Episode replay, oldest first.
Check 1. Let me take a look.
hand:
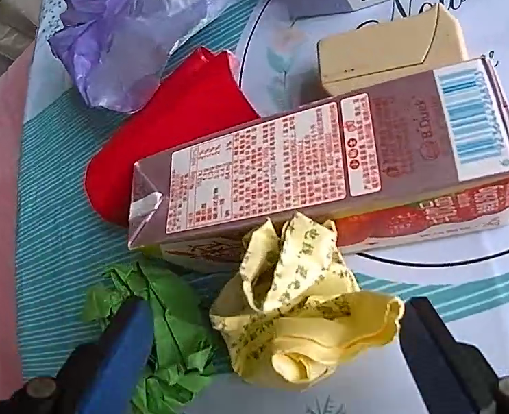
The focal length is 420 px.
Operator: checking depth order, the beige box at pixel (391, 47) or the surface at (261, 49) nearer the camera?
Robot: The beige box at pixel (391, 47).
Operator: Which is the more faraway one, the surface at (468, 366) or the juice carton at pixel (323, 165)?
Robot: The juice carton at pixel (323, 165).
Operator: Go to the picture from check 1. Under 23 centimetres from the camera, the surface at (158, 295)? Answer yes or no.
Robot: Yes.
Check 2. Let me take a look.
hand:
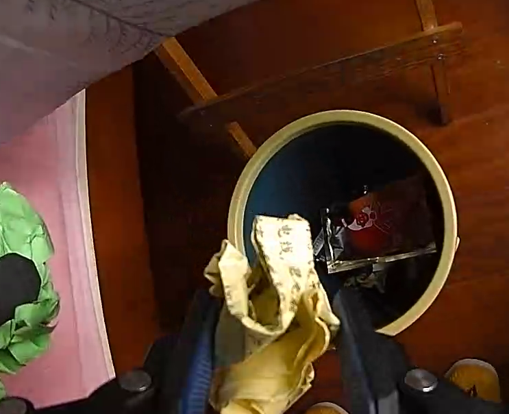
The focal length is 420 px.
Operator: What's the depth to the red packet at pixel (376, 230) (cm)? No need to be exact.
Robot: 55 centimetres.
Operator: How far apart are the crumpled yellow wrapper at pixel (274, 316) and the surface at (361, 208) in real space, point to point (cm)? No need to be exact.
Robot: 47 centimetres.
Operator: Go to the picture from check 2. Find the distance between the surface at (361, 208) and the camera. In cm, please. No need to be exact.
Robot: 55 centimetres.
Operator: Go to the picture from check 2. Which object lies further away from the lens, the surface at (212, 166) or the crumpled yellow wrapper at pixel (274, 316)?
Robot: The surface at (212, 166).
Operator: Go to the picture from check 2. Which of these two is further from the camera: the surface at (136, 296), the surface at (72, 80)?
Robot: The surface at (136, 296).
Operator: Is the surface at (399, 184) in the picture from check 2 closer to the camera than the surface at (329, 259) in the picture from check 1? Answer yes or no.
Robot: No.
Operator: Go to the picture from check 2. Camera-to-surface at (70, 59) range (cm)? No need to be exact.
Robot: 18 centimetres.
